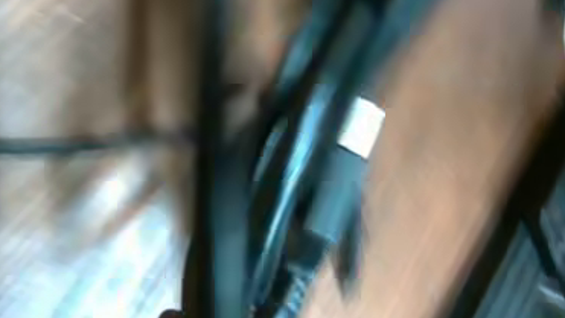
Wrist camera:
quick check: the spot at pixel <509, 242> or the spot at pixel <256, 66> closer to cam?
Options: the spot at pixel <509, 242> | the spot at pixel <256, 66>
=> the spot at pixel <256, 66>
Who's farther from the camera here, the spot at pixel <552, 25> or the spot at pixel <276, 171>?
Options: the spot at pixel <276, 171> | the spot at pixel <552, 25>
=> the spot at pixel <552, 25>
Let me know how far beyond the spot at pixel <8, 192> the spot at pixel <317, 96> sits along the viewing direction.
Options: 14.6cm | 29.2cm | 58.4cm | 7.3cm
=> 7.3cm
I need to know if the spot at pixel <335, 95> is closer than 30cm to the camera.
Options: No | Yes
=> Yes
